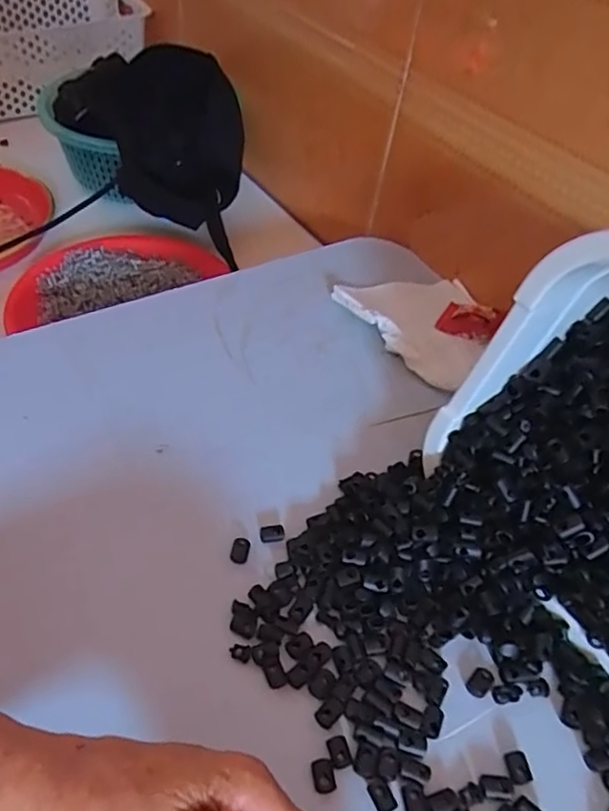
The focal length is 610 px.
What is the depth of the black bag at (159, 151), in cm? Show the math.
Edges: (64, 83), (236, 269)
Real size ≈ 28.2 cm
Size in pixels = √((236 − 64)² + (269 − 83)²) = 253 px
Depth = focal length × real size ÷ size in pixels = 610 × 28.2 ÷ 253 = 68.0 cm
